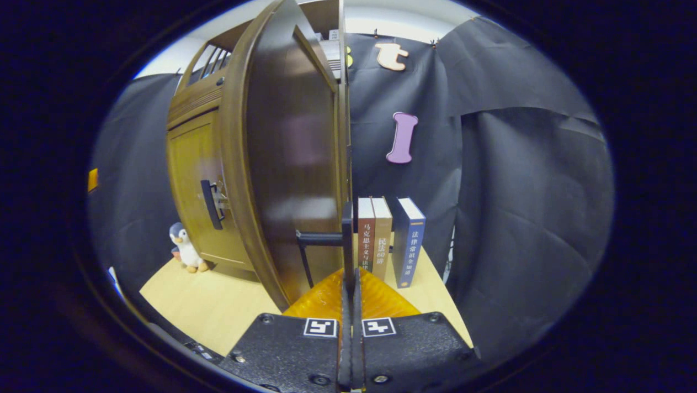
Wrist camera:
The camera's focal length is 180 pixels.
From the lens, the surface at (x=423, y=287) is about 17.3 in away.
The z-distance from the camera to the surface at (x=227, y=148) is 2.9 in.
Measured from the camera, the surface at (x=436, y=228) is 37.8 in away.
